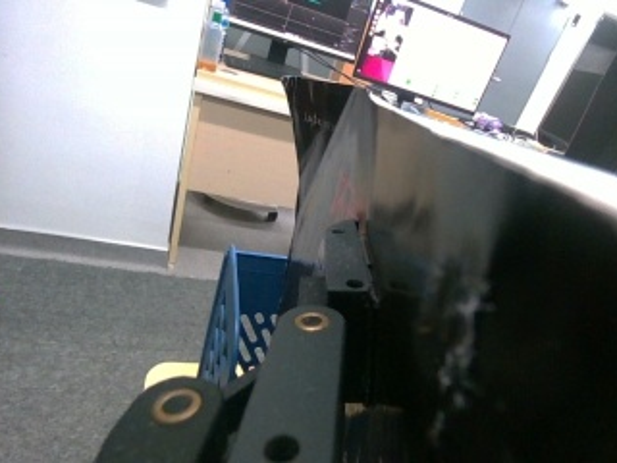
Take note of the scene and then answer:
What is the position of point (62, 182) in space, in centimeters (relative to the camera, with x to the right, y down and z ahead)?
(-78.4, -15.7, 136.4)

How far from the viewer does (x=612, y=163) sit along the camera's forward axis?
1.37m

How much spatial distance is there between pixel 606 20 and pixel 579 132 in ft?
10.91

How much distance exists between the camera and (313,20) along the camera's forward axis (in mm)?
1622

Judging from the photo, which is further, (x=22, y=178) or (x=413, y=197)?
(x=22, y=178)

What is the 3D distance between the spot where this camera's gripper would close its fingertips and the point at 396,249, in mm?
27

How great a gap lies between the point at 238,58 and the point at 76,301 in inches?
39.21

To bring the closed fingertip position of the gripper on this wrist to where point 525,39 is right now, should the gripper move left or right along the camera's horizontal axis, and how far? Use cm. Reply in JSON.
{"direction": "right", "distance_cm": 196.0}

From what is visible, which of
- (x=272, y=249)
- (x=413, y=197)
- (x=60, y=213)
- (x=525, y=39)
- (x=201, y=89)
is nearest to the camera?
(x=413, y=197)

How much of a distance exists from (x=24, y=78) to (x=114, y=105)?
23.3 cm

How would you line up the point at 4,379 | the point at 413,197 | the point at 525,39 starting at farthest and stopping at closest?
the point at 525,39 > the point at 4,379 > the point at 413,197

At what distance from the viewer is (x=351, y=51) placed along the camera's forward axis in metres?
1.71

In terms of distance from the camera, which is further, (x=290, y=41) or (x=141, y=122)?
(x=290, y=41)

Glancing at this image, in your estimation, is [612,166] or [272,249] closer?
[612,166]

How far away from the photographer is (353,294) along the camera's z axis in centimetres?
8.3

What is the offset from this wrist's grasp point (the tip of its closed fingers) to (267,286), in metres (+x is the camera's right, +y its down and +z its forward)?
(-0.041, 0.028, 0.158)

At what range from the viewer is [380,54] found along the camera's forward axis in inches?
67.31

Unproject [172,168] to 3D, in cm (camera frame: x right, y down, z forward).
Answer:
(-45.0, -20.8, 141.0)

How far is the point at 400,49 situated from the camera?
170.5cm

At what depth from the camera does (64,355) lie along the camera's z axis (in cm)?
113.6

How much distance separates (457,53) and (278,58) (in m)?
0.76

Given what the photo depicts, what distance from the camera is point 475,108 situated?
1.88 m

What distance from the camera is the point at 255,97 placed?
4.378ft

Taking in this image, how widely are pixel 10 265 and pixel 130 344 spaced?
0.50 meters

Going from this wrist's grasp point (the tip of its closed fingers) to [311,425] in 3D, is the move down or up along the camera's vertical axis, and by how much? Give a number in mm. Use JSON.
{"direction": "down", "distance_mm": 17}

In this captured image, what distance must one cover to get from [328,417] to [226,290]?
0.19 meters

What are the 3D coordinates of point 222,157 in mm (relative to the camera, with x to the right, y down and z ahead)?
(-294, -255, 1454)
